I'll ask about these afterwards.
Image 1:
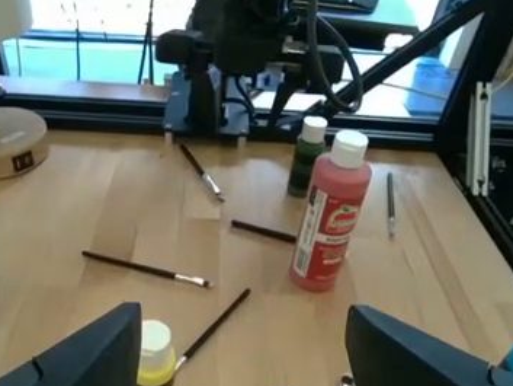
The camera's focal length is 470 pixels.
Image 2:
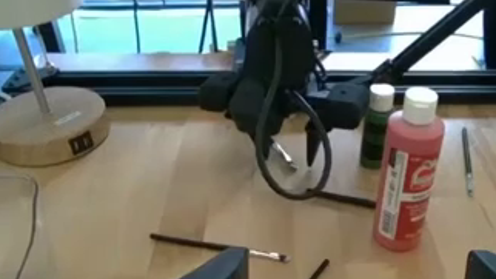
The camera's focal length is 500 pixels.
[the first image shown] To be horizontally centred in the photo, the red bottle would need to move left.
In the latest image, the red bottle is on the right.
